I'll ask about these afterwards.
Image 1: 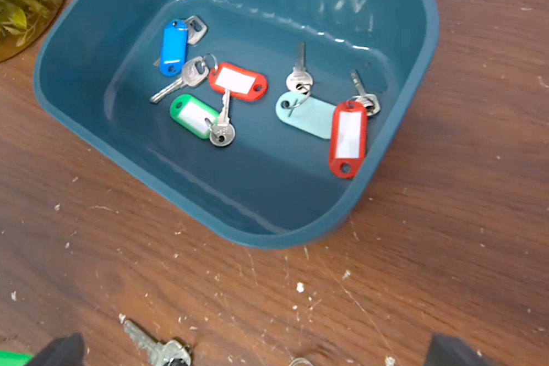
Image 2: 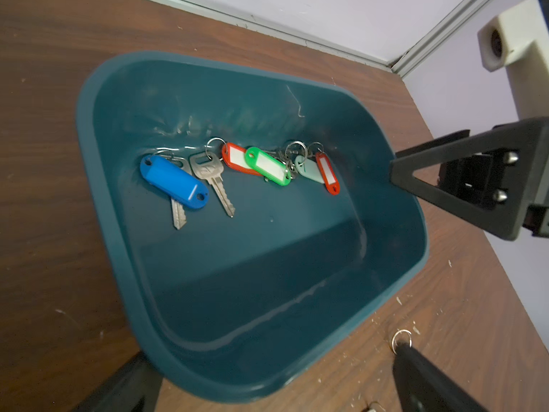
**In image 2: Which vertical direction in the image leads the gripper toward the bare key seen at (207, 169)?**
up

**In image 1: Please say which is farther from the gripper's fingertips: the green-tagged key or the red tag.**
the green-tagged key

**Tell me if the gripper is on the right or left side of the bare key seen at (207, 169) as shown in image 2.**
right

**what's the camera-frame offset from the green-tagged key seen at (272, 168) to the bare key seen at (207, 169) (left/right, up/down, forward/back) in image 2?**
5 cm to the left; 1 cm down; 3 cm back

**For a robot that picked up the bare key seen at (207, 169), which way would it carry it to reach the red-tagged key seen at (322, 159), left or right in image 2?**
right

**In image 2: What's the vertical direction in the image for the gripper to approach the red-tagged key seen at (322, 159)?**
up

